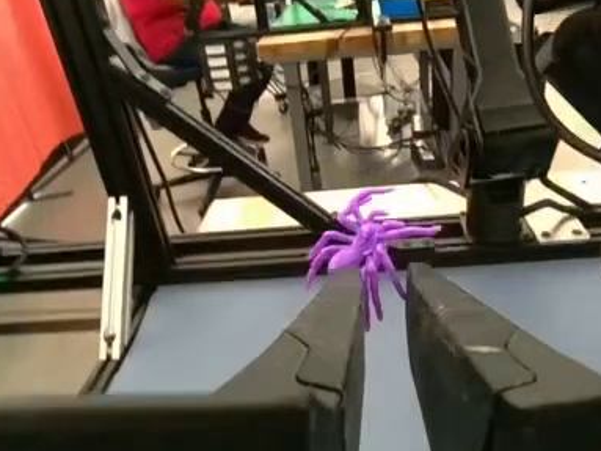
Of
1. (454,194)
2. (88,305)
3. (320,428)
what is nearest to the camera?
(320,428)

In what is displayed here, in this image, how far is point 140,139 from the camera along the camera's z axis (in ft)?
1.639

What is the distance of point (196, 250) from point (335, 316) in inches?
20.50

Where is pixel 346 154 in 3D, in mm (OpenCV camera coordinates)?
(258, -397, 2850)

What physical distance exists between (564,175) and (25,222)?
8.710 ft

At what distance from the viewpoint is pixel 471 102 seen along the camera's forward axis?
442 mm

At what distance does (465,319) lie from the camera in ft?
0.253

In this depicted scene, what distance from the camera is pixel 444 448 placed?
0.080 metres

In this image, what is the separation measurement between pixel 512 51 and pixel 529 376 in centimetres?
45.2

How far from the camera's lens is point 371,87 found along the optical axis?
312.8 cm

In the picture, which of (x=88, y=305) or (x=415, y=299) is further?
(x=88, y=305)

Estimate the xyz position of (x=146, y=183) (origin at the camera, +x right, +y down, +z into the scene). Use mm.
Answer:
(-151, -42, 512)

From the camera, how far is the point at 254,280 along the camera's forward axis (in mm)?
547

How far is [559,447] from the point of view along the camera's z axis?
0.152 ft

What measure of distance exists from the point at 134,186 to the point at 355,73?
2945mm

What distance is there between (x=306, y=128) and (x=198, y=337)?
1511mm

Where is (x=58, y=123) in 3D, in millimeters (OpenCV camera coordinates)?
(-1447, -615, 3124)

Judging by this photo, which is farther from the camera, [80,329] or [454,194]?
[454,194]

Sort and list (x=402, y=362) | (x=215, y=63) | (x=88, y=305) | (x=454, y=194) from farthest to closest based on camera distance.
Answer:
(x=215, y=63)
(x=454, y=194)
(x=88, y=305)
(x=402, y=362)

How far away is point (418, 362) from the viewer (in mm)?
93

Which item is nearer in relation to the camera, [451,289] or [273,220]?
[451,289]

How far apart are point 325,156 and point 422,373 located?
279.5 centimetres

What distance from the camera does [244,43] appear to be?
1.915 metres
